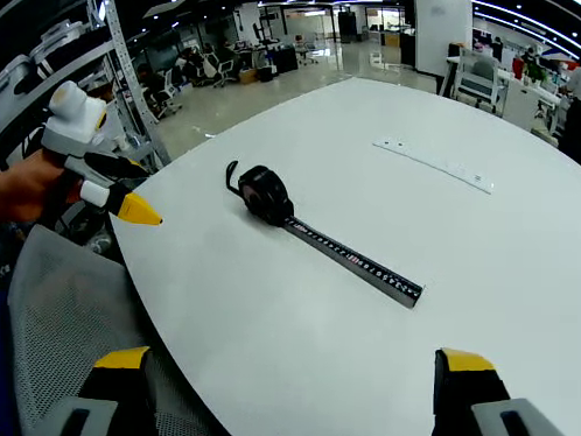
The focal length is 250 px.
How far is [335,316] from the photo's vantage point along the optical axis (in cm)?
27.5

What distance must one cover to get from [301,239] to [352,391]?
22.4 centimetres

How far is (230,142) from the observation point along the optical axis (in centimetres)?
66.4

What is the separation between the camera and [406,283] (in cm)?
27.1

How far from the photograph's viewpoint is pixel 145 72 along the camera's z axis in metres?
4.038

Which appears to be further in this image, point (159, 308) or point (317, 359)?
point (159, 308)

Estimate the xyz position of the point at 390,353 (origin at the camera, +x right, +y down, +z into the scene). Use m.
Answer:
(0.112, 0.149, 0.229)

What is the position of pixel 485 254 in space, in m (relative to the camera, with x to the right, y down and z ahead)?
(0.299, 0.049, 0.290)

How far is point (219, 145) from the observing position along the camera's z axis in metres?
0.666

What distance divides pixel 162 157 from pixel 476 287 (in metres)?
1.242

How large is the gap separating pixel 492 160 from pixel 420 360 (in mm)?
534

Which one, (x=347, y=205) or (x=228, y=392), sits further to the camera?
(x=347, y=205)

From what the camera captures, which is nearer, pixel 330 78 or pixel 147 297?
pixel 147 297

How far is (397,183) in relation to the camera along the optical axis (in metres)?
0.431

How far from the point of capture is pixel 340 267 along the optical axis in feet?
1.061

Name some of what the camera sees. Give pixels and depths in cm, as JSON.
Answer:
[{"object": "tape measure", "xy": [265, 195], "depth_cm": 36.8}]

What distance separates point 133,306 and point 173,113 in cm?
504.7

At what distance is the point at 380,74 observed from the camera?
13.321 ft
